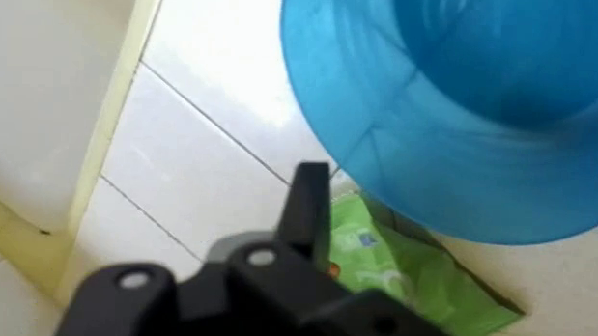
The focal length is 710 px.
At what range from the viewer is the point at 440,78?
258 mm

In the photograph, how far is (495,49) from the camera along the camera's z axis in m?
0.238

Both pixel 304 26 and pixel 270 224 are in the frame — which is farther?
pixel 270 224

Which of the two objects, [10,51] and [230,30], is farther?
[10,51]

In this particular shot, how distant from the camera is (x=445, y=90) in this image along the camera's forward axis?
0.260 m

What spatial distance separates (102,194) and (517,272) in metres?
0.261

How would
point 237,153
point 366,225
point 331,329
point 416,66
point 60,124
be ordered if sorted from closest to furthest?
point 331,329
point 416,66
point 366,225
point 237,153
point 60,124

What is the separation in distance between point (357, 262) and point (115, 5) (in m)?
0.405

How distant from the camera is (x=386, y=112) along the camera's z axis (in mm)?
259

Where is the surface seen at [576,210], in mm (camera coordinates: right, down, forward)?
(84, 13, 209)

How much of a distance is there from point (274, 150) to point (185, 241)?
118 millimetres

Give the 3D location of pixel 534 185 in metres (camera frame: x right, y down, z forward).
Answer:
(0.078, 0.006, 0.229)

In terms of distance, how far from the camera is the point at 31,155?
0.575 metres

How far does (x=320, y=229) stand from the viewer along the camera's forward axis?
5.40 inches

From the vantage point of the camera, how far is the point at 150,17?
1.098ft

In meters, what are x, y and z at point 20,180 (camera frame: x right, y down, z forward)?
(-0.206, 0.008, 0.561)

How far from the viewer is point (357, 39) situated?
0.249 meters

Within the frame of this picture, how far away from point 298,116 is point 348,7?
8.4 centimetres

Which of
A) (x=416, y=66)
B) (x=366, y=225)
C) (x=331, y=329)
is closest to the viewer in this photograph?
(x=331, y=329)

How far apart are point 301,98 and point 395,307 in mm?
145

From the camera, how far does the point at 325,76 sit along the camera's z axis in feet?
0.786

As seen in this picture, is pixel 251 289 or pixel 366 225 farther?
pixel 366 225

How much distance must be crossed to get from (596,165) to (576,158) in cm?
1.1
